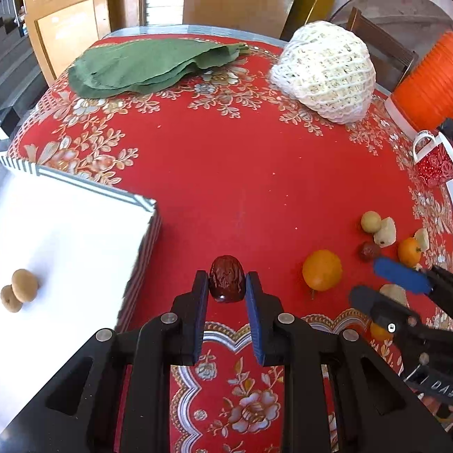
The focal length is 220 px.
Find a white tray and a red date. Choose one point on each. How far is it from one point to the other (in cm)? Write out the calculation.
White tray: pixel (54, 227), depth ≈ 14.6 cm
Red date: pixel (227, 278), depth ≈ 11.5 cm
Gap in the image plane ≈ 15.5 cm
Depth gap = 14.6 - 11.5 = 3.1 cm
Total distance = √(gap in the image plane² + depth gap²) = √(15.5² + 3.1²) = 15.8 cm
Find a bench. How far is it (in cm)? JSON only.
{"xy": [246, 167], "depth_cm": 19.6}
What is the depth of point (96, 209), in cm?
15.7
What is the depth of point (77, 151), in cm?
17.3
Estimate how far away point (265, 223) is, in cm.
18.2
